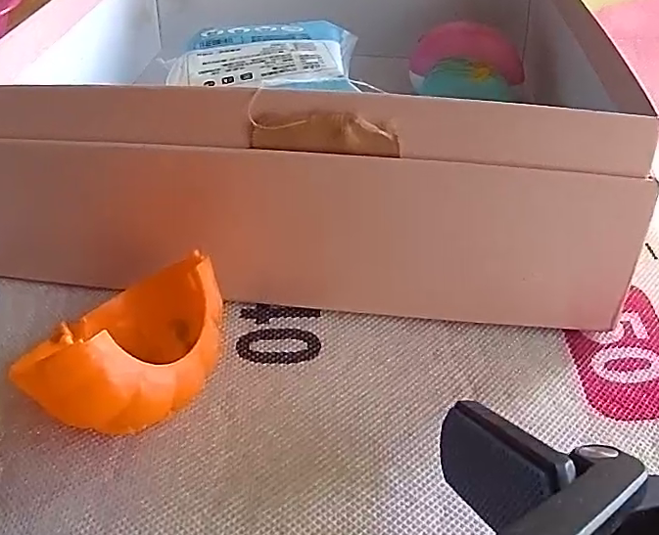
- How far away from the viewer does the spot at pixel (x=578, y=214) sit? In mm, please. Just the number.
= 180
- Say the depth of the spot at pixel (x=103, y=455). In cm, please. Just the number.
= 16.9
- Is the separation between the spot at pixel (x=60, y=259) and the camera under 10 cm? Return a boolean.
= False
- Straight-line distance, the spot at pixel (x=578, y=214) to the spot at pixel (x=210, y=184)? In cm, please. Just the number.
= 9.8
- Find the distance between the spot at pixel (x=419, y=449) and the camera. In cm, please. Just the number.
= 17.5
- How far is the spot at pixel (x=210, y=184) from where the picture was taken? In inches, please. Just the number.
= 7.6
